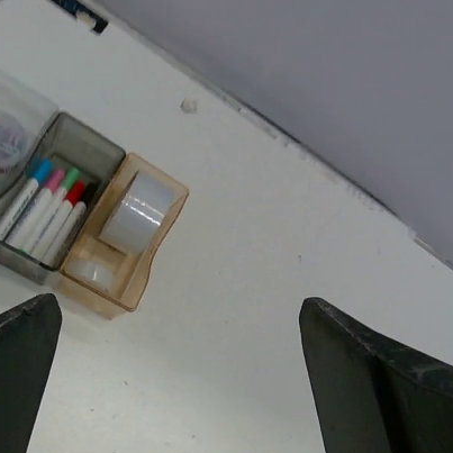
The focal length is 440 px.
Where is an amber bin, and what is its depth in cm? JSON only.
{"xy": [130, 269], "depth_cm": 49.1}
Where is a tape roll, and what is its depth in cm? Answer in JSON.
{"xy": [133, 223], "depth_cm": 43.2}
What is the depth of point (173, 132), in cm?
59.9
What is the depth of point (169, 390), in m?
0.480
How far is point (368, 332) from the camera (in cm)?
10.8
